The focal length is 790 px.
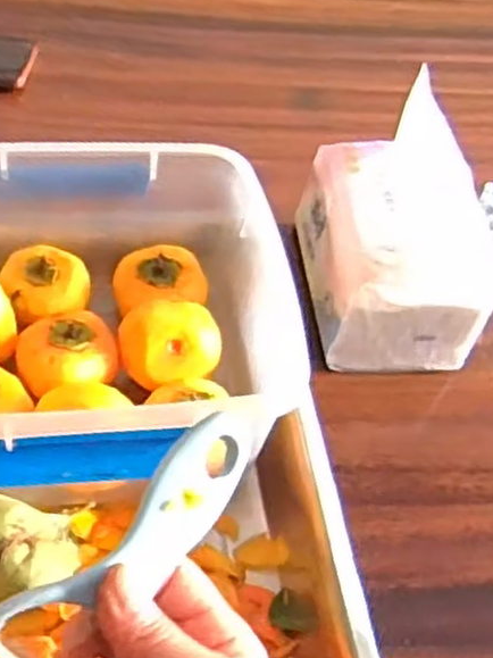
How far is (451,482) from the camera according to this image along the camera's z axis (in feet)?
1.704

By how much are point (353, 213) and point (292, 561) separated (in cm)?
23.8

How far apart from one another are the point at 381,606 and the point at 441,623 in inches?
1.33

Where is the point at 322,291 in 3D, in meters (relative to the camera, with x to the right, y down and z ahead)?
(0.049, -0.023, 0.572)

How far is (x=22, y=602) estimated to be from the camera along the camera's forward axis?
0.244m

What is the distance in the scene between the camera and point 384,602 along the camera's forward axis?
1.477 feet

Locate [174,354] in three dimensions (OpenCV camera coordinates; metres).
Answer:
(-0.045, 0.016, 0.485)

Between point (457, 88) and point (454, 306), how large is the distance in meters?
0.439

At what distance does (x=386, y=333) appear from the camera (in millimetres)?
544

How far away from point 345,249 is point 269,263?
8.0 cm

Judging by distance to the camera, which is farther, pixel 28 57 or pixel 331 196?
pixel 28 57

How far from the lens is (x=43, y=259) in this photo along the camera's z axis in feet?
1.675

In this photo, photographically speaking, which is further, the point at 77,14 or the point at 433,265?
the point at 77,14

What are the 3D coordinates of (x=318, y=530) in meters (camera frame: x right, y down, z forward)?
(0.038, 0.109, 0.425)

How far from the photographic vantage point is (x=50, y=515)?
0.432 m

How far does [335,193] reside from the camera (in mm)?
580

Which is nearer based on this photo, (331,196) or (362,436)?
(362,436)

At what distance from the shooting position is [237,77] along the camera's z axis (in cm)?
80.2

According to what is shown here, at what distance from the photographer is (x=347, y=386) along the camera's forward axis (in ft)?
1.816

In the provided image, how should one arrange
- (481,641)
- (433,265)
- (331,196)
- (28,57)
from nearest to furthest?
(481,641)
(433,265)
(331,196)
(28,57)

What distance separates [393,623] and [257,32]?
0.632 metres

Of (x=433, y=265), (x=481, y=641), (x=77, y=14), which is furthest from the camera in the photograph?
(x=77, y=14)

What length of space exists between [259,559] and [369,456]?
11.1 centimetres
